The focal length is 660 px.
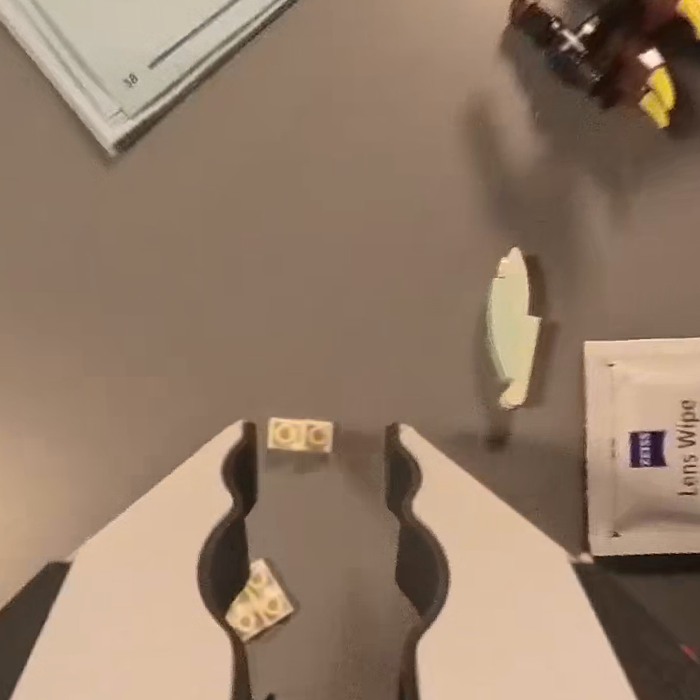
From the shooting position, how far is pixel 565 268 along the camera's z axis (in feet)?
0.596

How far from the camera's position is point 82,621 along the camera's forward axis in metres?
0.077

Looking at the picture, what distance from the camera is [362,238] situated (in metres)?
0.184

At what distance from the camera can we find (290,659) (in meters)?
0.160

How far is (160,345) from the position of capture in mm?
179

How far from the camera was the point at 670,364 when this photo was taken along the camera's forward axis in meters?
0.174

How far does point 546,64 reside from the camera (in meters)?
0.193
